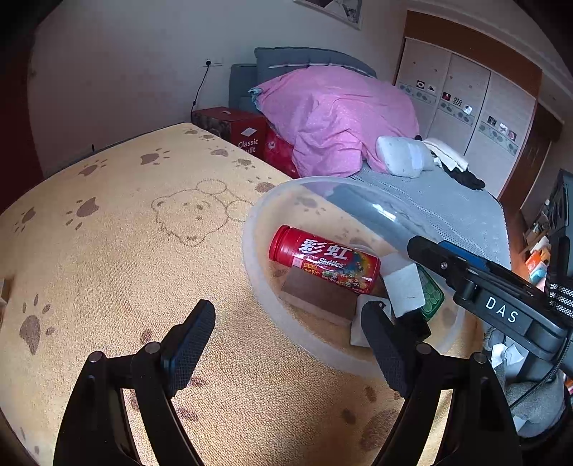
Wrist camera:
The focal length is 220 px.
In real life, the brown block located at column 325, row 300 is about 6.0 cm long.
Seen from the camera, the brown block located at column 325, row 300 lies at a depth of 16.3 cm.
